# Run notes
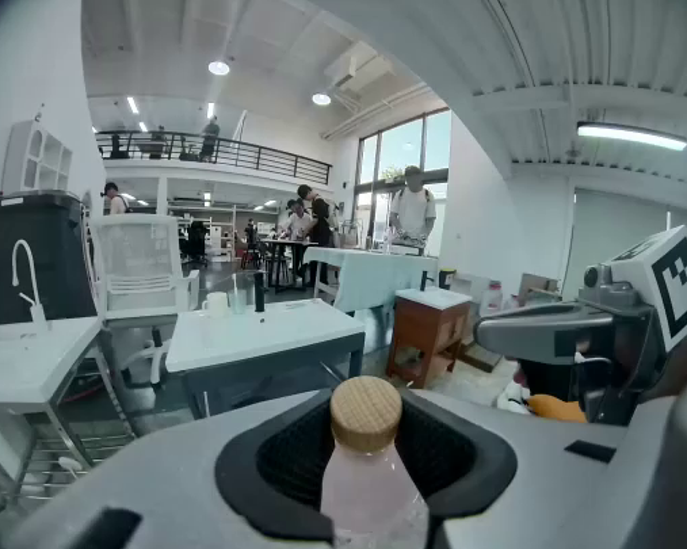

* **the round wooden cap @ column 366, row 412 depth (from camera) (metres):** 0.08
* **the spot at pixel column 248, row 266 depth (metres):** 4.59
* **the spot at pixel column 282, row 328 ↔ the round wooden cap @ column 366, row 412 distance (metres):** 0.73
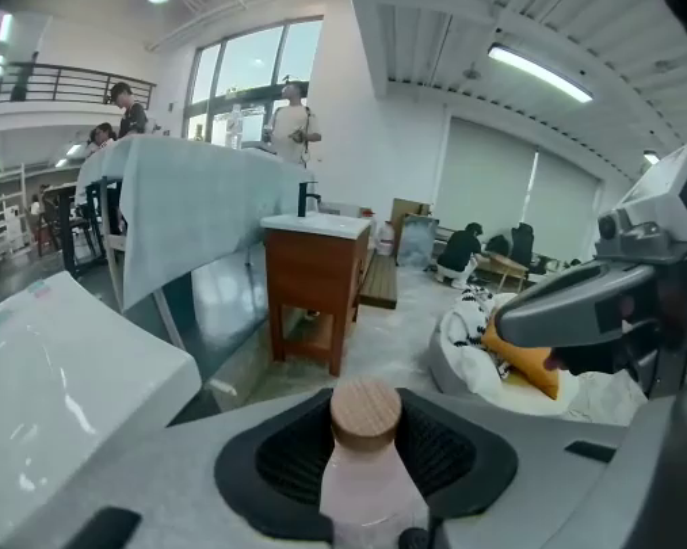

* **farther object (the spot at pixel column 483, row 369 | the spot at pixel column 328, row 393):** spot at pixel column 483, row 369
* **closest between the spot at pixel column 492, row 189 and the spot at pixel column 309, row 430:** spot at pixel column 309, row 430
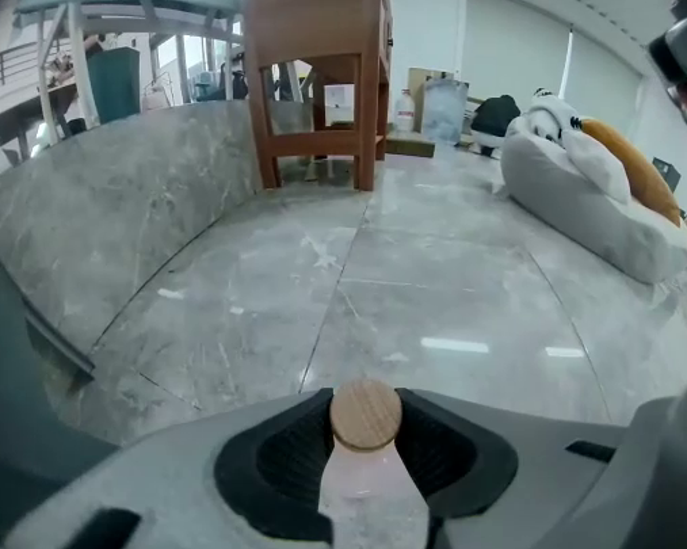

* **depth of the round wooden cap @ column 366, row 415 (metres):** 0.09
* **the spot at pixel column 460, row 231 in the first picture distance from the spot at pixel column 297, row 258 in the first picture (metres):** 3.10
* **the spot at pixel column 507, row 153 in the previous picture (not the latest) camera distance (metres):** 2.57
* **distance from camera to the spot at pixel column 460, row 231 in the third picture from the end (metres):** 3.61
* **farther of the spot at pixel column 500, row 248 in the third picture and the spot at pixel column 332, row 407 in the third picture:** spot at pixel column 500, row 248 in the third picture
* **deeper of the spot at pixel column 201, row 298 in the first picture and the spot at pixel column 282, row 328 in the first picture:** spot at pixel column 201, row 298 in the first picture
